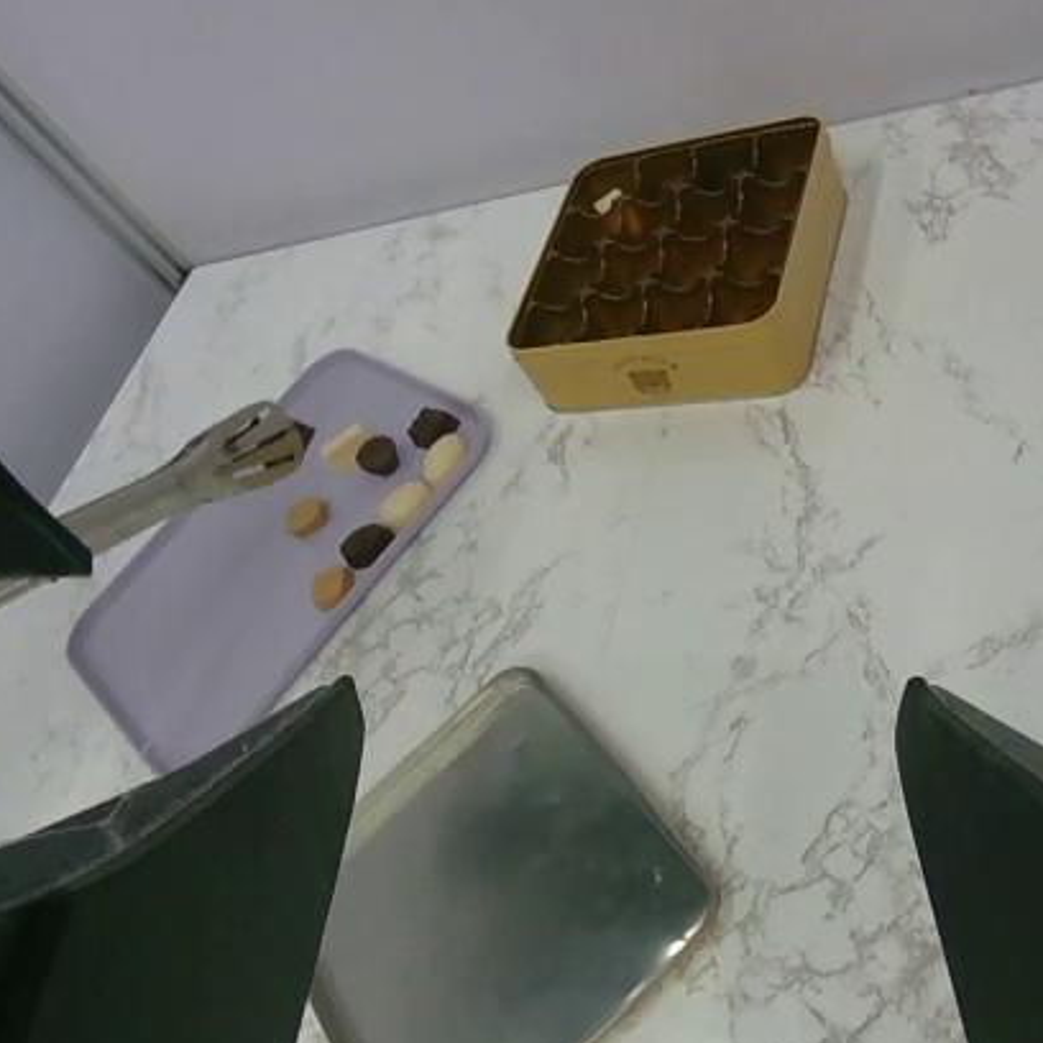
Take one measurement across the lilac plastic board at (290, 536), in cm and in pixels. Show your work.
Physical size ≈ 30.9 cm
Edges: (118, 724), (428, 387)
Size in pixels = √((428 − 118)² + (724 − 387)²) = 458 px
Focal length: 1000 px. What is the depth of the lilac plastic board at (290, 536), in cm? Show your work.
Depth = focal length × physical size ÷ size in pixels = 1000 × 30.9 ÷ 458 = 67.5 cm
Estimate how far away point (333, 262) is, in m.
0.89
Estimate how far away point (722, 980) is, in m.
0.42
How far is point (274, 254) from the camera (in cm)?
93.8
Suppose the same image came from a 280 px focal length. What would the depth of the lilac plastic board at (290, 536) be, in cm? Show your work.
Depth = focal length × physical size ÷ size in pixels = 280 × 30.9 ÷ 458 = 18.9 cm
